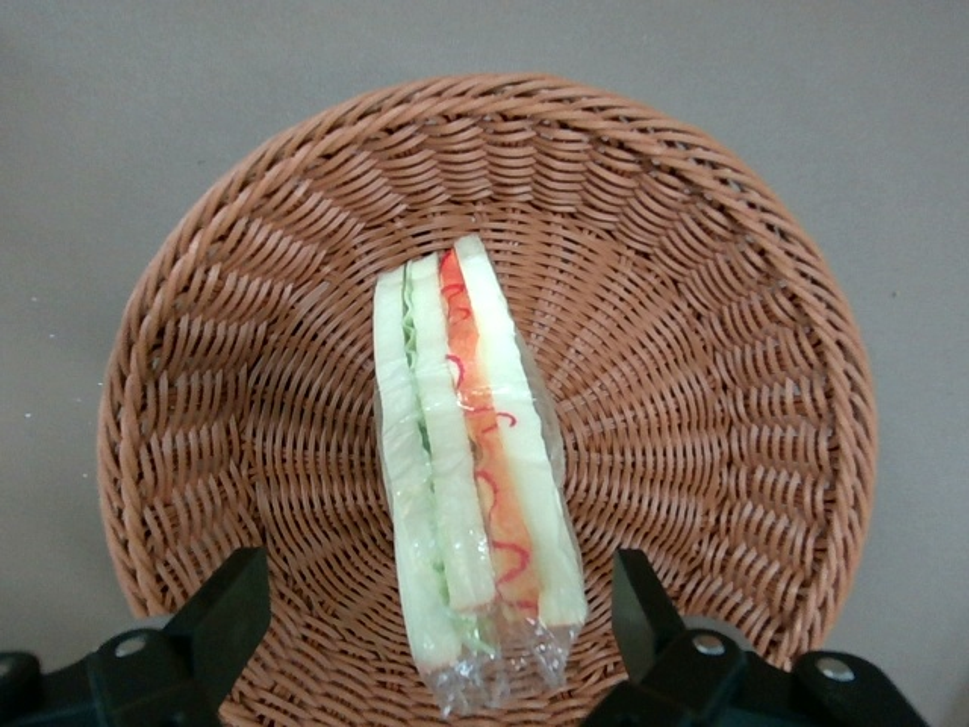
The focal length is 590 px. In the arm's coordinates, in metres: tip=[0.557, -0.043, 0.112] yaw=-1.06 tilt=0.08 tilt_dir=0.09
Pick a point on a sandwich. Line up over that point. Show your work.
Sandwich: at (473, 471)
Spot straight below the gripper: (445, 559)
Gap right in the image ≈ 0.008 m
Gap up in the image ≈ 0.023 m
Image right, in the arm's axes = (cos(yaw), sin(yaw)) = (cos(-1.06), sin(-1.06)) = (0.489, -0.872)
Image up, in the arm's axes = (-sin(yaw), cos(yaw)) = (0.872, 0.489)
Move = gap right × image right + gap up × image up = 0.008 × (0.489, -0.872) + 0.023 × (0.872, 0.489) = (0.024, 0.004) m
Target = tip + move = (0.557, -0.043) + (0.024, 0.004) = (0.581, -0.039) m
Length of the move = √(0.024² + 0.004²) = 0.024 m
Lined up before moving (within 0.02 m)? 0.024 ≥ 0.02, so no
